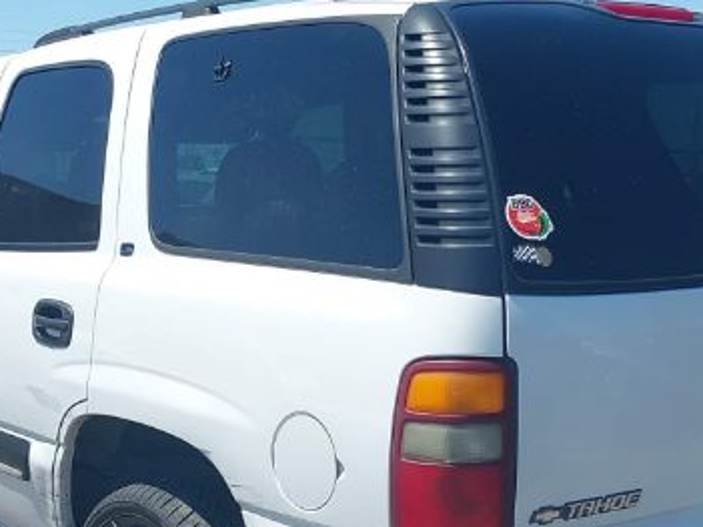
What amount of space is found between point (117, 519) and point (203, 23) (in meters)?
1.38

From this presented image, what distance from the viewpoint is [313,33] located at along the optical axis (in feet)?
11.1

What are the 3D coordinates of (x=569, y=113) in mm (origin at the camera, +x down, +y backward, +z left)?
(-340, -3101, -497)

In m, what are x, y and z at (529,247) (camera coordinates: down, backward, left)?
(-0.03, -2.84, -0.37)

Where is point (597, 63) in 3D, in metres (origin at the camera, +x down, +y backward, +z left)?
(-0.48, -3.26, -0.59)

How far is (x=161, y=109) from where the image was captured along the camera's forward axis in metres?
3.77

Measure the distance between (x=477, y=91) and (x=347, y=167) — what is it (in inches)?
14.5

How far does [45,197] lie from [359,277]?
153 centimetres

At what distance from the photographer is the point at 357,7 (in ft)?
10.9

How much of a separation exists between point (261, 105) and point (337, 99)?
0.98 ft

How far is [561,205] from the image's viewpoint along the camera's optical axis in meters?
2.94

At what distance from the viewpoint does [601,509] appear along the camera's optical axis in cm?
289

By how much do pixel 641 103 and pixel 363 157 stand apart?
2.29 feet

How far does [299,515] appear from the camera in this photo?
9.68ft

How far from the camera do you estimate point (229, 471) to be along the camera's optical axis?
314 cm

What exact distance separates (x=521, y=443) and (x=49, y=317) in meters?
1.67

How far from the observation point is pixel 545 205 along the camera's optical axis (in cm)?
291

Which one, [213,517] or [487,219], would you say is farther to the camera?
[213,517]

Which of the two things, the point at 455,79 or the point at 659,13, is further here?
the point at 659,13

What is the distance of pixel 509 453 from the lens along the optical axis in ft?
8.95
